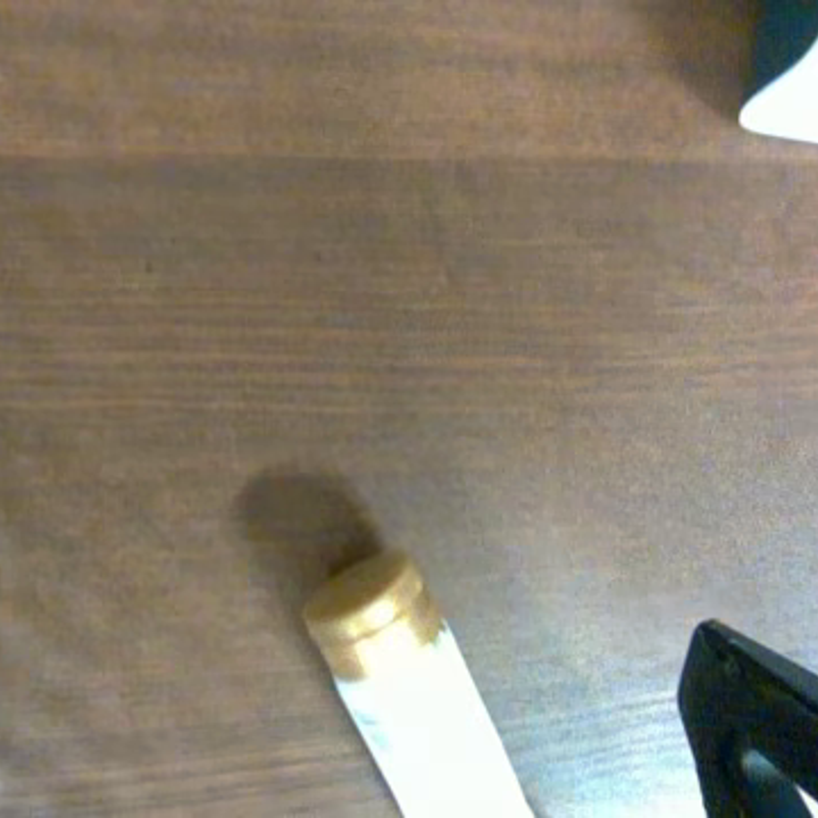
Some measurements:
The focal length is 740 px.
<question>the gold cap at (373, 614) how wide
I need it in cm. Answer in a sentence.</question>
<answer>Edge to edge, the gold cap at (373, 614) spans 4.4 cm.</answer>
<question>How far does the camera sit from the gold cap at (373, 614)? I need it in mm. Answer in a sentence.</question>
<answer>The gold cap at (373, 614) appears at a camera distance of 262 mm.</answer>
